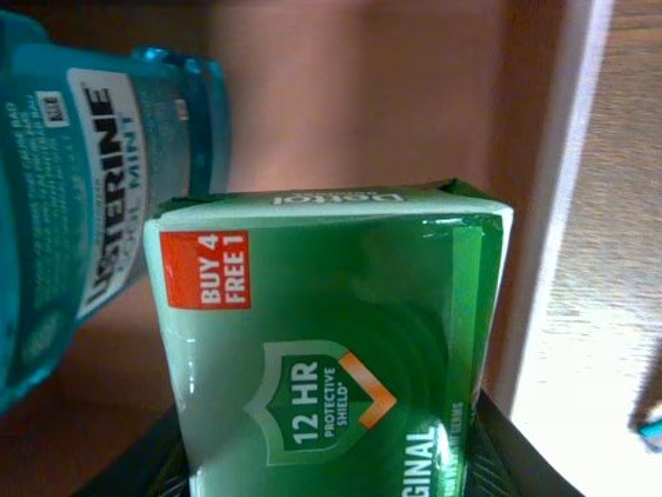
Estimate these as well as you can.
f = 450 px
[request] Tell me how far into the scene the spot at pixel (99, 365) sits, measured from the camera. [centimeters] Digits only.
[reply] 22.1
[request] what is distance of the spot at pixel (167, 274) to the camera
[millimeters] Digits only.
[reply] 62
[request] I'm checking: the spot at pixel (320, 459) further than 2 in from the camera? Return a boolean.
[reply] true
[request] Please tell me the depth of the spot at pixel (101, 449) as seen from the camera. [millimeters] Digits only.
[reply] 204
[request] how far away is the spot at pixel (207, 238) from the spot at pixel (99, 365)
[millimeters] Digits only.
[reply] 198
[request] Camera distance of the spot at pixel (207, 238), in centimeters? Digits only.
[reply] 6.1
